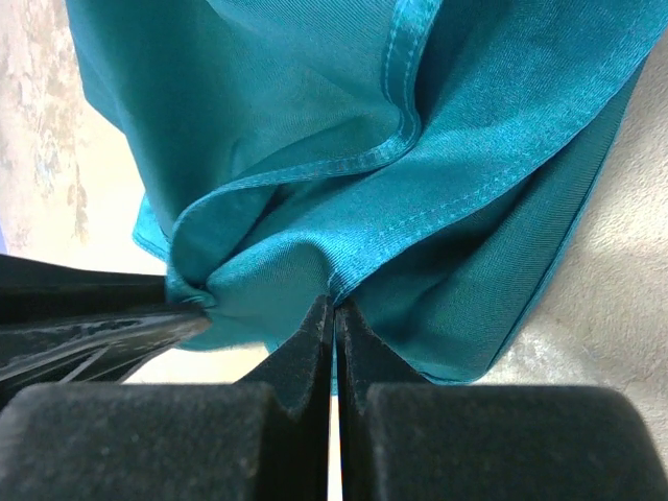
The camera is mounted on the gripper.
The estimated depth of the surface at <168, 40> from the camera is 18 cm.
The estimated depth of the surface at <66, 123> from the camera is 36 cm.
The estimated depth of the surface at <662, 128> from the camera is 11 cm.
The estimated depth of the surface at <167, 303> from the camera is 17 cm.
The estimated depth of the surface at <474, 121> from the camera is 13 cm.
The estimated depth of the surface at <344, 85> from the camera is 15 cm.
